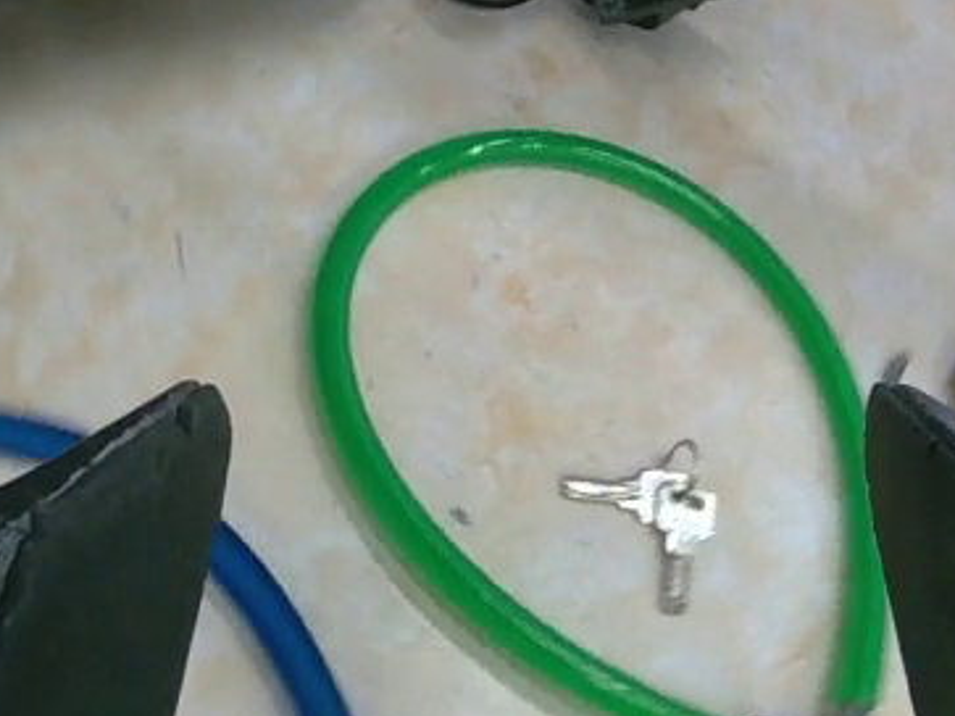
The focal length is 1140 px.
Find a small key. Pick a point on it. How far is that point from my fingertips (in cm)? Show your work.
Where the fingertips would meet: pixel (544, 417), depth ≈ 14.9 cm
Small key: pixel (685, 519), depth ≈ 35.3 cm
Forward = object depth − fingertip depth = 35.3 − 14.9 = 20.4 cm
Right of the fingertips ≈ 4.4 cm
Down from the fingertips ≈ 5.9 cm
Total distance = √(forward² + right² + down²) = √(20.4² + 4.4² + 5.9²) = 21.7 cm
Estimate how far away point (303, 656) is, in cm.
28.8
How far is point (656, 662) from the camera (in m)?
0.324
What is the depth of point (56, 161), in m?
0.361
